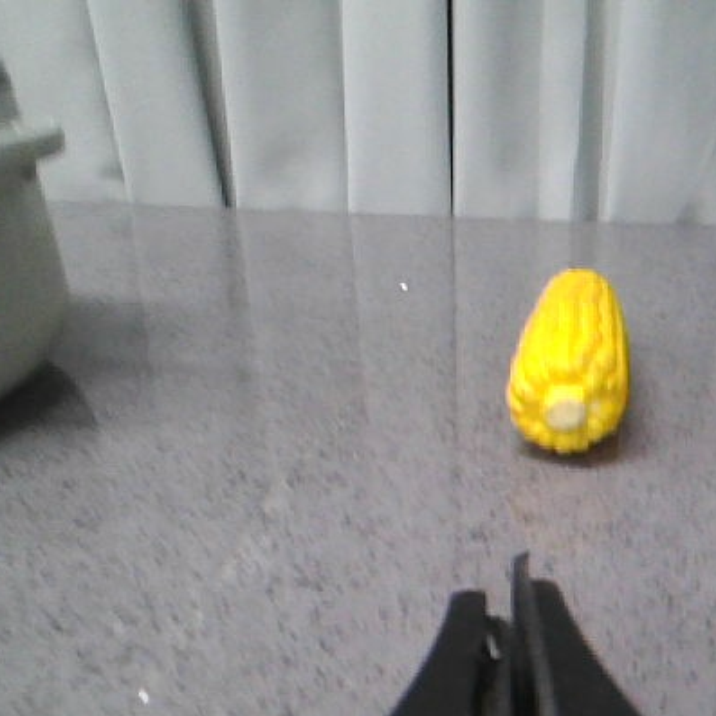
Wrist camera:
the corn at (x=570, y=361) lateral offset from jaws: right by 2.8 centimeters
end effector to the corn at (x=570, y=361) axial: 24.4 centimeters
